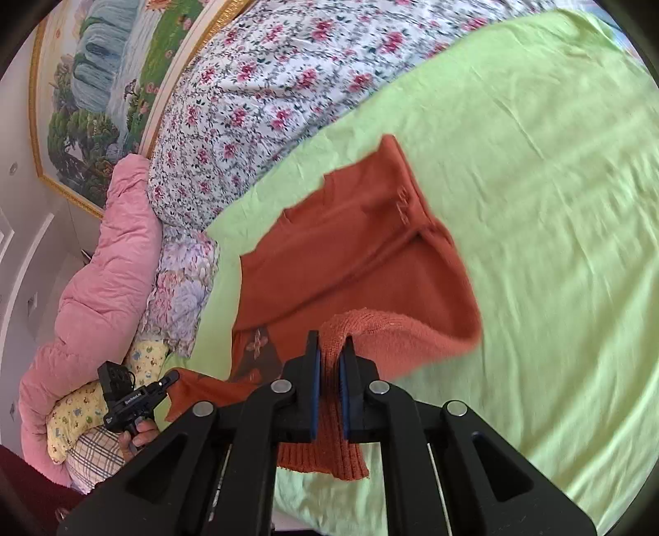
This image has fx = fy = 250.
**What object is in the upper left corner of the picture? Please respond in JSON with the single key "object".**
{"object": "framed landscape picture"}

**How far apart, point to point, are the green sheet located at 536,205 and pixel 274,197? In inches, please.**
~21.9 inches

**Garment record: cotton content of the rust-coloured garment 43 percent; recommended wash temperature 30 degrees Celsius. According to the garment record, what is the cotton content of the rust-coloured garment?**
43 percent

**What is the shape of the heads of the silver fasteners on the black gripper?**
The heads of the silver fasteners are round.

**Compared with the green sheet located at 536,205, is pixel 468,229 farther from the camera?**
yes

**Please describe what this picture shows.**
A black gripper holds part of a rust-coloured knitted garment above a bed with a light green sheet, with floral and pink bedding and a framed landscape picture beyond it.

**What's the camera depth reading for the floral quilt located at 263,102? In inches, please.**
~17.0 inches

